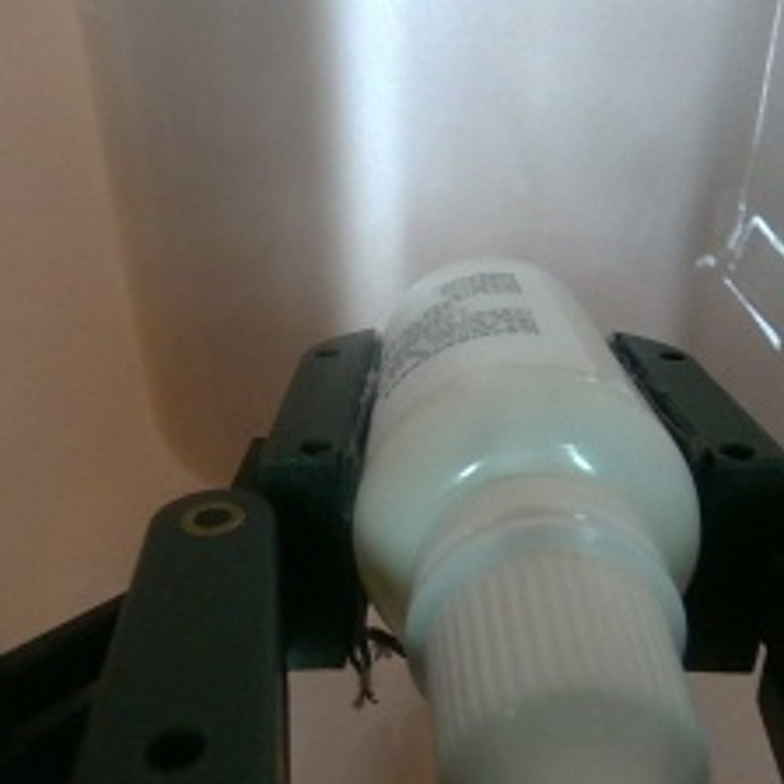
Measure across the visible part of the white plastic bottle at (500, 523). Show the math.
Actual span ~ 3.2 cm
Opposite edges: (354, 528), (694, 517)
Apparent span = sqrt((694 - 354)**2 + (528 - 517)**2) = 340 px
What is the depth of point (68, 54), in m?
0.115
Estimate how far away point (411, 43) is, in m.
0.113
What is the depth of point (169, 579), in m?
0.063
